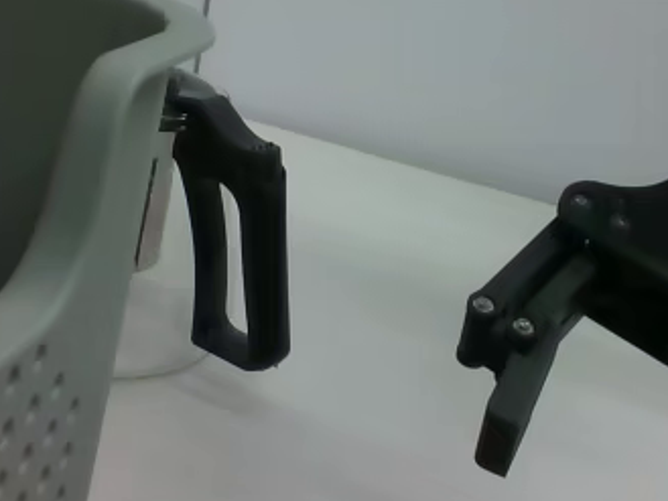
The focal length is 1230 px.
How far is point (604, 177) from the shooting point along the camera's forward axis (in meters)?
0.860

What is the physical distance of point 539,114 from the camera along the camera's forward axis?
855 millimetres

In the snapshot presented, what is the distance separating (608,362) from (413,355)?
0.107 meters

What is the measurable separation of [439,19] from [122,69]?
0.660 m

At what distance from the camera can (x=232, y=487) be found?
1.483ft

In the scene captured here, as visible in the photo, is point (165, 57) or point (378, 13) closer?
point (165, 57)

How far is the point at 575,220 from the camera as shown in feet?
1.076

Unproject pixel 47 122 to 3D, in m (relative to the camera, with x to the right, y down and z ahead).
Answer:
(-0.067, -0.030, 0.288)

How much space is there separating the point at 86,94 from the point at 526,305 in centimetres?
15.4

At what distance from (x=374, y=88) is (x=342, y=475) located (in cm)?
45.0

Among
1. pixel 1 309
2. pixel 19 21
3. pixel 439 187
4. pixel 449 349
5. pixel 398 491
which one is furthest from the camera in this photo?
pixel 439 187

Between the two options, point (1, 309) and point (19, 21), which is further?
point (19, 21)

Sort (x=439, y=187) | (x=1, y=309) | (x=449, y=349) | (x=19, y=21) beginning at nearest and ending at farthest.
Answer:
(x=1, y=309)
(x=19, y=21)
(x=449, y=349)
(x=439, y=187)

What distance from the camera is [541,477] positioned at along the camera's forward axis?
0.503 metres

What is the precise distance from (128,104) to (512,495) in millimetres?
320

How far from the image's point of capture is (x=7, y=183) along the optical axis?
29.7cm

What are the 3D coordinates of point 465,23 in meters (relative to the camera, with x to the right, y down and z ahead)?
(0.091, -0.157, 0.845)

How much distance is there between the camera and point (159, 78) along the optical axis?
0.769 ft

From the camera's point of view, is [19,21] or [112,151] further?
[19,21]

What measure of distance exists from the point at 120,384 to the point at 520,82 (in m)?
0.442

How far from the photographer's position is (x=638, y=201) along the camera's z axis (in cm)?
33.0

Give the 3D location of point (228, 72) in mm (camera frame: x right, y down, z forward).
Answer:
(-77, -131, 897)

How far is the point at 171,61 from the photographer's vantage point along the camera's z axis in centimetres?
22.3
